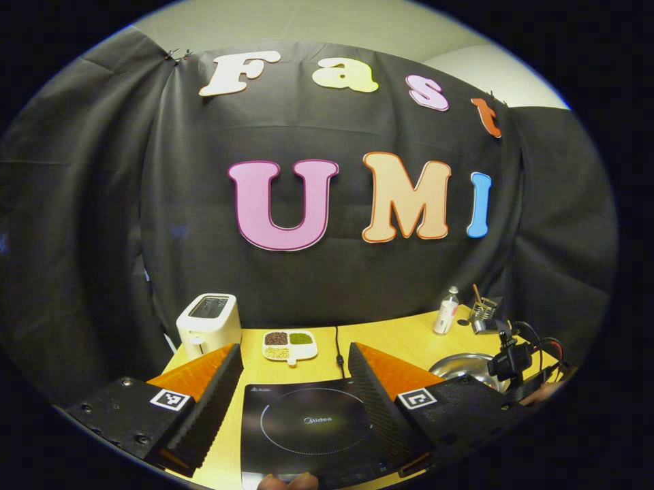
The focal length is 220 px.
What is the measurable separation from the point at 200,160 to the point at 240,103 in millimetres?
250

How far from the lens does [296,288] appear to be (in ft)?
2.169

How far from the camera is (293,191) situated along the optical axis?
59.1cm

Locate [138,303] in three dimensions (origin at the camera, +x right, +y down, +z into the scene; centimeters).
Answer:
(-60.8, 22.4, 48.8)

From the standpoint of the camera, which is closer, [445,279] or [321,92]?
[321,92]

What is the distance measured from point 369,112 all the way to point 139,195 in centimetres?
80.9

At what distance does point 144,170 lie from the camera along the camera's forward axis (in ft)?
1.607

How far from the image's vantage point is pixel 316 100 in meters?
0.535

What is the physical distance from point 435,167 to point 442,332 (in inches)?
24.27

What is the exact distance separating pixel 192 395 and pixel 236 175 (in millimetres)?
611

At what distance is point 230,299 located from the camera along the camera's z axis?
0.549 meters

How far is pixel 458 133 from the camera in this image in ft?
2.022

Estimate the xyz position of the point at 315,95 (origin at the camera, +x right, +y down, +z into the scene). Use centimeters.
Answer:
(-1.4, -53.4, 53.1)

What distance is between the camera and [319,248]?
64.0cm

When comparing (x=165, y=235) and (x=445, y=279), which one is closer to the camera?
(x=165, y=235)

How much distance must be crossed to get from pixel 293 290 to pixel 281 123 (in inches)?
23.08

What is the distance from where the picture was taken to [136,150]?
430 mm

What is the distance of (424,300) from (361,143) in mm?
662

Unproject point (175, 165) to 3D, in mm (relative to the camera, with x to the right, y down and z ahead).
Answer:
(-461, -292, 513)

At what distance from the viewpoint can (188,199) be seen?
1.788ft

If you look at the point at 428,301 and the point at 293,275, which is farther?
the point at 428,301
